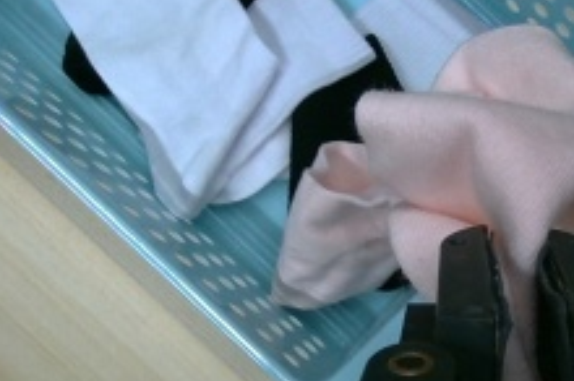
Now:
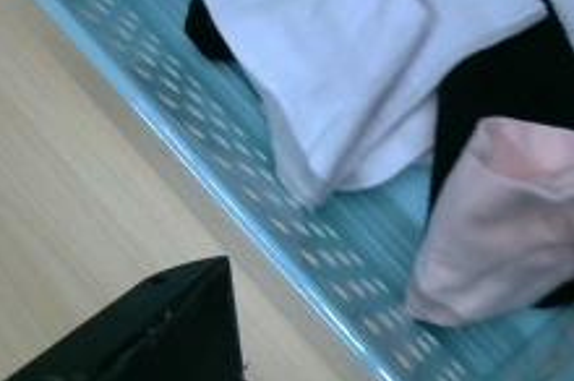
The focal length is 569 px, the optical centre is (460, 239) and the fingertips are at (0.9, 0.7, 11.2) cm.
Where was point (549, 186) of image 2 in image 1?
[364, 196]
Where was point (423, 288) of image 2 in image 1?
[284, 280]
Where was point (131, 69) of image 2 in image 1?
[16, 110]
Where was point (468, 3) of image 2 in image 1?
[311, 49]
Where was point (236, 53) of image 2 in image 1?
[112, 89]
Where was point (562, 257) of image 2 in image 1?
[389, 248]
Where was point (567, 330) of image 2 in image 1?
[402, 305]
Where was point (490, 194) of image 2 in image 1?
[321, 205]
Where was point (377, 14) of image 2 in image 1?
[235, 58]
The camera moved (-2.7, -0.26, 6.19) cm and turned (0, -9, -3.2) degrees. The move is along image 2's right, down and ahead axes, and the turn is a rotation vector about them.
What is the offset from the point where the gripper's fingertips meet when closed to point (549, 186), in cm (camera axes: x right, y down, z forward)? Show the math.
Same point in image 1: (364, 196)
Lens distortion: small
Without the rotation = (364, 196) rotated by (0, 9, 3.2) degrees = (457, 194)
Disparity in x = 457 - 549 = -92 px
Pixels from centre = 457 - 460 = -3 px
Depth = (focal length × move right - pixels from centre × move ahead) / disparity = (569 × (-2.7) - (-3) × 6.19) / (-92) = (-1536.3 - (-18.57)) / (-92) = -1517.73 / (-92) = 16.5 cm
Right of the camera = (x - centre x) × depth / focal length = (549 - 460) × 16.5 / 569 = 2.6 cm
Down from the camera = (y - centre y) × depth / focal length = (186 - 239) × 16.5 / 569 = -1.5 cm
From the fingertips = (right, down, depth) - fingertips = (2.6, -1.5, 16.5) - (0.9, 0.7, 11.2) = (1.7, -2.2, 5.3) cm
Is that point where the fingertips would close? no
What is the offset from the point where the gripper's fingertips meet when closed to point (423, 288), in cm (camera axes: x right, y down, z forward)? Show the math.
Same point in image 1: (284, 280)
Lens distortion: small
Without the rotation = (284, 280) rotated by (0, 9, 3.2) degrees = (376, 271)
Disparity in x = 376 - 423 = -47 px
Pixels from centre = 376 - 460 = -84 px
Depth = (focal length × move right - pixels from centre × move ahead) / disparity = (569 × (-2.7) - (-84) × 6.19) / (-47) = (-1536.3 - (-519.96)) / (-47) = -1016.34 / (-47) = 21.6 cm
Right of the camera = (x - centre x) × depth / focal length = (423 - 460) × 21.6 / 569 = -1.4 cm
Down from the camera = (y - centre y) × depth / focal length = (288 - 239) × 21.6 / 569 = 1.9 cm
From the fingertips = (right, down, depth) - fingertips = (-1.4, 1.9, 21.6) - (0.9, 0.7, 11.2) = (-2.3, 1.2, 10.4) cm
Is that point where the fingertips would close? no
